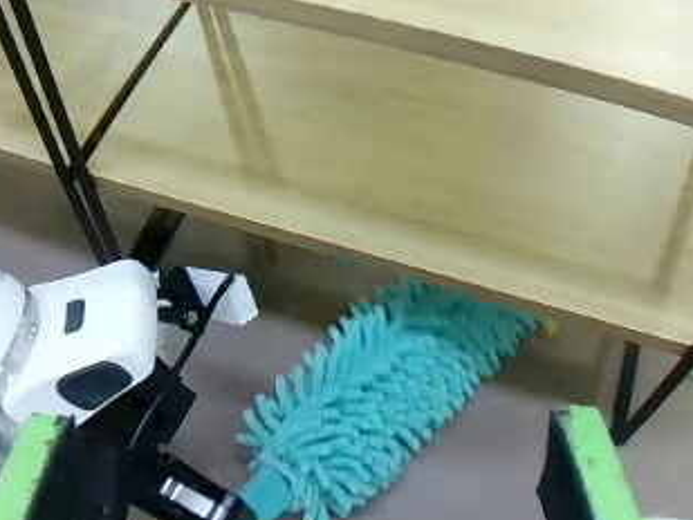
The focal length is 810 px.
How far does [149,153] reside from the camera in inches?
20.16

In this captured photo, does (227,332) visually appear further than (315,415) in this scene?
Yes

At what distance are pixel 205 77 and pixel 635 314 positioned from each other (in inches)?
12.82

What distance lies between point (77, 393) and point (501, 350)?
335 mm

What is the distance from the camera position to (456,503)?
55.8 centimetres

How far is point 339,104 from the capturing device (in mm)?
535

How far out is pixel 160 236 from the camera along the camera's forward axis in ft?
2.188

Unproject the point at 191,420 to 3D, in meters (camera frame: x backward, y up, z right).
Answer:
(-0.586, -0.120, -0.113)

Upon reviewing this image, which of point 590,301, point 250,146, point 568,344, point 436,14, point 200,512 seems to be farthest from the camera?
point 568,344

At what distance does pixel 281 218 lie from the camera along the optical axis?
48.6cm

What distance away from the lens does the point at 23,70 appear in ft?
1.377

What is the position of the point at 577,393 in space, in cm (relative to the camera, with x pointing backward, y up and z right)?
(-60.0, -10.3, 17.7)

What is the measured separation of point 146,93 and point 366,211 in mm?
180

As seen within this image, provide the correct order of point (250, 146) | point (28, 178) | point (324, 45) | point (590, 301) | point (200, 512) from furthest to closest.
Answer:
point (28, 178)
point (324, 45)
point (250, 146)
point (590, 301)
point (200, 512)

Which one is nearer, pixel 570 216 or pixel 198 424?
pixel 570 216

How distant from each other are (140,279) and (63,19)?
12.57 inches

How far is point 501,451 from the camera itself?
1.892ft

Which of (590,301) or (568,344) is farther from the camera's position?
(568,344)

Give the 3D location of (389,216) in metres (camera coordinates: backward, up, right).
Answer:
(-0.488, 0.026, 0.026)

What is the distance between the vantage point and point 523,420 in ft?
1.933

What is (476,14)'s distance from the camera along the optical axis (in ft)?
1.064

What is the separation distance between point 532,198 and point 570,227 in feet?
0.099

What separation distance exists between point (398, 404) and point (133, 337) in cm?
24.8
